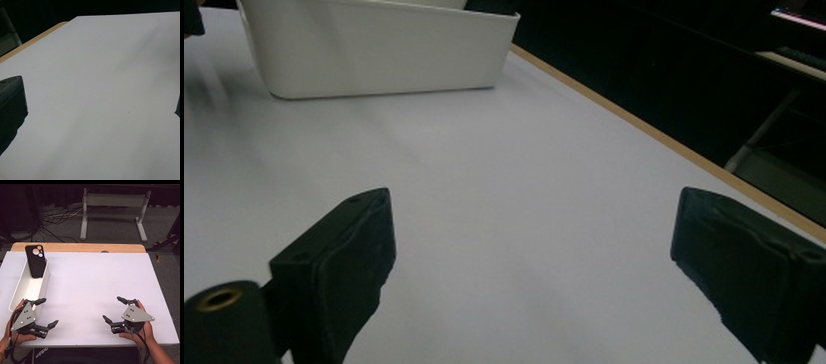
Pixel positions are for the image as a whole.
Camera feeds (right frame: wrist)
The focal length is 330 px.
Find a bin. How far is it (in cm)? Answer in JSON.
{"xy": [374, 49], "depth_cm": 31.2}
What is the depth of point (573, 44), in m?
1.579
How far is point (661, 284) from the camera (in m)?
0.245
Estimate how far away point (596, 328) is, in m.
0.202
